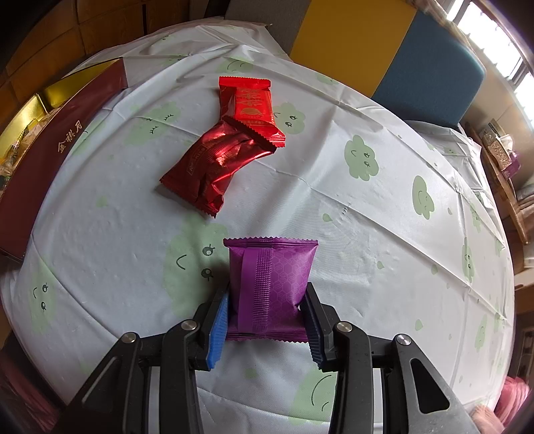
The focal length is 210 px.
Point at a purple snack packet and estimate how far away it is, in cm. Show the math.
Position in the image: (269, 270)
Edges: (268, 338), (270, 237)
Apparent span = sqrt((270 - 268)^2 + (338 - 237)^2) = 101 px
Physical span: about 5.3 cm
Depth = focal length * physical span / apparent span = 210 * 5.3 / 101 = 11.0 cm
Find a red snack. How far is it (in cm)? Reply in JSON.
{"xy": [245, 98], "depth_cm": 17.0}
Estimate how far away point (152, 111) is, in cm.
16.4
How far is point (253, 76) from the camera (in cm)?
21.4
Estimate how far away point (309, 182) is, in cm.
16.3
